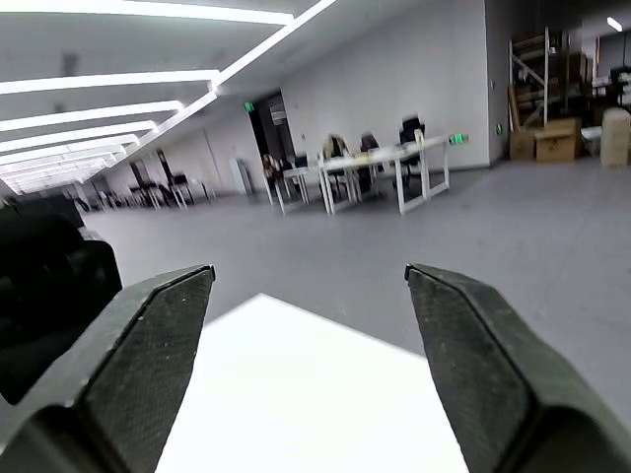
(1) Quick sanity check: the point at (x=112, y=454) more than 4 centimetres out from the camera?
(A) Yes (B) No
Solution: A
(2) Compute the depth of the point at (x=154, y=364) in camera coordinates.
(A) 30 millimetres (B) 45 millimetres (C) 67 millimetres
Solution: C
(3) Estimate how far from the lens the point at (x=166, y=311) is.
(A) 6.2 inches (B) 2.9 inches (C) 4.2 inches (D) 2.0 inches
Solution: B
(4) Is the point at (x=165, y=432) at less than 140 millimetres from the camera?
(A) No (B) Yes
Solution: B
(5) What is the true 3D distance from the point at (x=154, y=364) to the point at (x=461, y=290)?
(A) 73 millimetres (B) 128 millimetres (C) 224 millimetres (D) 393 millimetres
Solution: A
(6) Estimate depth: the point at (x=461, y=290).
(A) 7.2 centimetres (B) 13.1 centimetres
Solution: A
